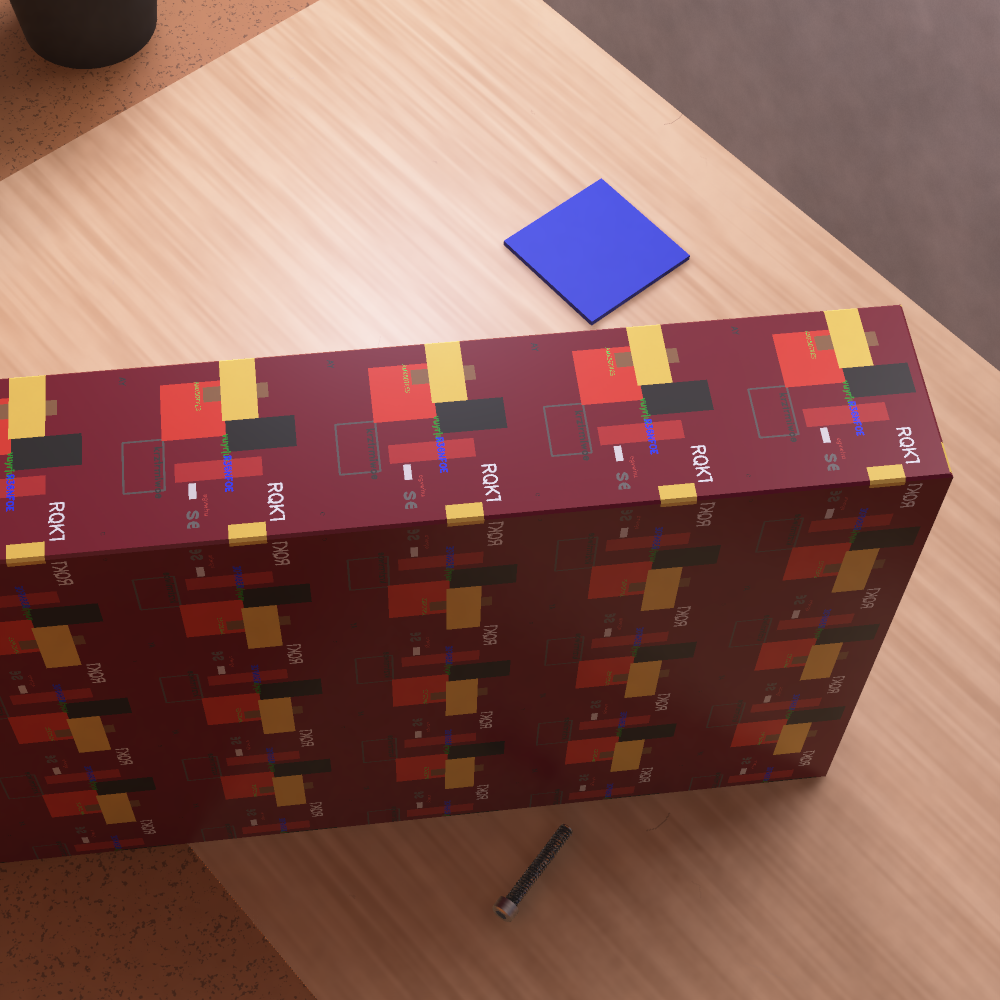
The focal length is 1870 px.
How far off is the tile seen at (596, 251) from the bolt seen at (531, 875) in centimeters? Roughly is fine. -> 27
How far off is the spot at pixel (795, 772) from the spot at pixel (779, 684) in centimeters? Roughly is fine. -> 7
How far off is the spot at pixel (106, 756) from the spot at pixel (682, 567) in centimeters? Roughly is fine. -> 18
How far off is the spot at pixel (641, 873) from the spot at pixel (103, 16) in centimeters? Roughly is fine. -> 42
Depth to the bolt seen at (531, 875), please. (in centimeters) Roughly is fine. -> 61
what depth is the tile seen at (596, 251) at
(in centimeters) Roughly is fine. -> 75
In terms of distance to the camera, which is greater: the spot at pixel (641, 873) or the spot at pixel (103, 16)? -> spot at pixel (103, 16)
Who is nearer to the camera, the spot at pixel (795, 772) or the spot at pixel (813, 460)? -> spot at pixel (813, 460)
